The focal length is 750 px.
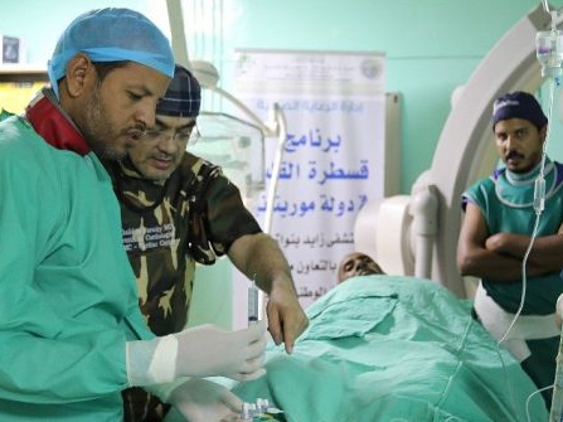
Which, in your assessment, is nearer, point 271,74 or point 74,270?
point 74,270

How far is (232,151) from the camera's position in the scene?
109 inches

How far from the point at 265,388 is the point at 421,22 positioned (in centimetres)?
365

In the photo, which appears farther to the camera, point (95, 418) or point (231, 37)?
point (231, 37)

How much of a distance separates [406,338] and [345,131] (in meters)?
2.34

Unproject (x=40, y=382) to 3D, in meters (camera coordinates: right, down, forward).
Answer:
(-0.35, 0.25, 1.12)

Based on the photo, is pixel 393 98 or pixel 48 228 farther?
pixel 393 98

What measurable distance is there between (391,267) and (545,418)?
5.41 feet

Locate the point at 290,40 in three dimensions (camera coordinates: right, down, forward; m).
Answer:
(0.06, -1.12, 4.88)

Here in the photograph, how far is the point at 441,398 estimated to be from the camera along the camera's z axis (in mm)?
1574

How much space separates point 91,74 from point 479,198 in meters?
1.62

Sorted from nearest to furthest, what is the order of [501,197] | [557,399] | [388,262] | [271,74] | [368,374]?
1. [557,399]
2. [368,374]
3. [501,197]
4. [388,262]
5. [271,74]

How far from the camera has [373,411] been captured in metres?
1.50

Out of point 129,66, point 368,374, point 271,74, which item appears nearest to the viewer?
point 129,66

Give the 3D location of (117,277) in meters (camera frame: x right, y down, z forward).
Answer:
(-0.28, 0.11, 1.29)

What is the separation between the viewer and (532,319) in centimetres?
239

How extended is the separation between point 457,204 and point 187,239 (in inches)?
57.9

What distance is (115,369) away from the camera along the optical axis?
3.84 ft

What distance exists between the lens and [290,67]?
444 cm

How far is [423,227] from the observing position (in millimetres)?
2955

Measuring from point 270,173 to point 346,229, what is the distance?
57 centimetres

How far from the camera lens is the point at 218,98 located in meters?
4.95

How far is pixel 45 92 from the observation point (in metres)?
1.38
